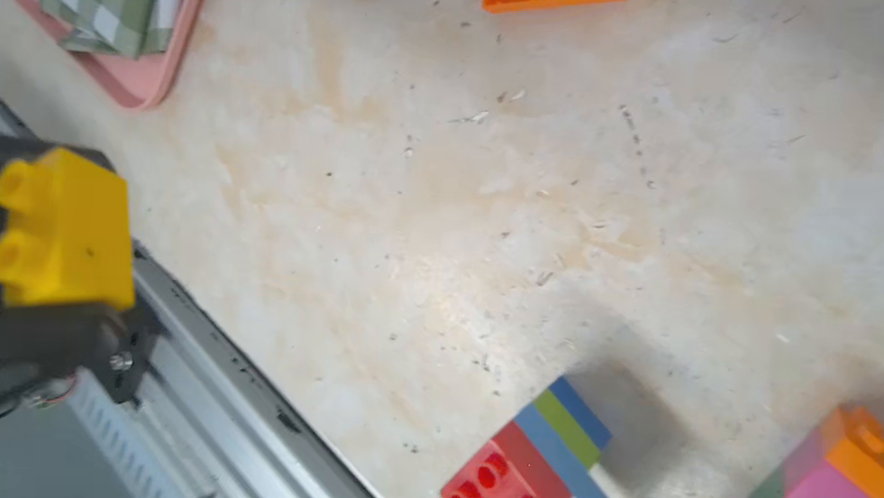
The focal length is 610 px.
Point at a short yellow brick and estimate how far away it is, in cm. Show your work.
Location: (68, 229)
Endpoints: (60, 303), (68, 151)
Apparent size = sqrt((68 - 60)^2 + (303 - 151)^2) = 152 px
True size: about 2.9 cm
Distance = focal length * true size / apparent size = 610 * 2.9 / 152 = 11.6 cm
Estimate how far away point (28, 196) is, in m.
0.121
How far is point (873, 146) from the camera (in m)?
0.211
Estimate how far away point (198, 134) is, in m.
0.394
